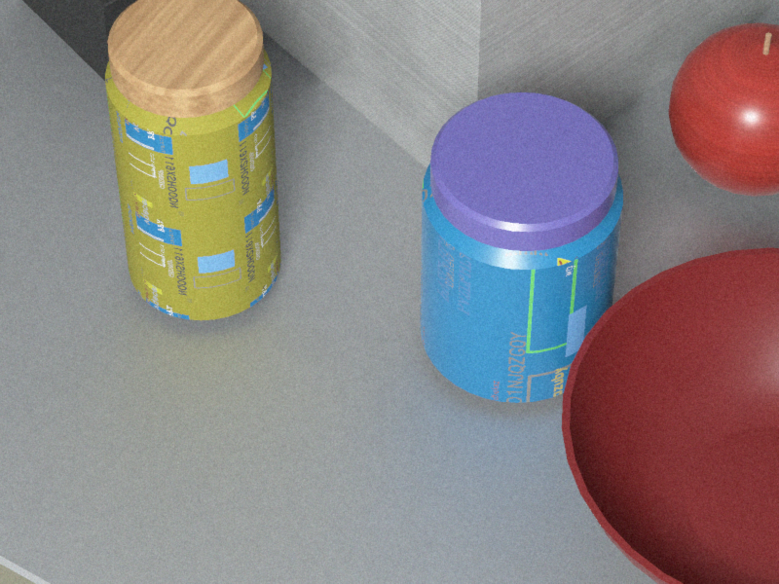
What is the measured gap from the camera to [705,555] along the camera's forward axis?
0.97m

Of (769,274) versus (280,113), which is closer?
(769,274)

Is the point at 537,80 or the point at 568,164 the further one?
the point at 537,80

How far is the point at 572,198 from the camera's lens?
945 millimetres

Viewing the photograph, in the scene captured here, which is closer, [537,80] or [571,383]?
[571,383]

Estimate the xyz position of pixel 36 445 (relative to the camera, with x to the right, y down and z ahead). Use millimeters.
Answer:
(-138, 60, 1007)

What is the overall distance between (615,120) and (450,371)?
0.17 m

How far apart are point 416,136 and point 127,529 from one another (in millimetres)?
221

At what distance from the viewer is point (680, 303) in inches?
39.38

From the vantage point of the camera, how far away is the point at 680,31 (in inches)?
43.93

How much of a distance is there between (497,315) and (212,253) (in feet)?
0.39

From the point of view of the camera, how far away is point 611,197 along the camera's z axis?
0.95 metres

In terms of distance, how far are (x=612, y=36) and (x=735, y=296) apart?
137 mm

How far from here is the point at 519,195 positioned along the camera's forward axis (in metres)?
0.95

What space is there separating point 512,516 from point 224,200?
6.47 inches

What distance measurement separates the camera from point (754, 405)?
101.2 cm

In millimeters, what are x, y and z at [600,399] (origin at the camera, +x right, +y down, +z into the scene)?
(80, 41, 979)

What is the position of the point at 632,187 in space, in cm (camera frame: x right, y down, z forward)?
(10.3, -4.5, 109.2)

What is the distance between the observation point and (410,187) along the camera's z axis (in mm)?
1093

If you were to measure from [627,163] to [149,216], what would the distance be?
223 mm

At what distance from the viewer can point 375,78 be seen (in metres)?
1.09
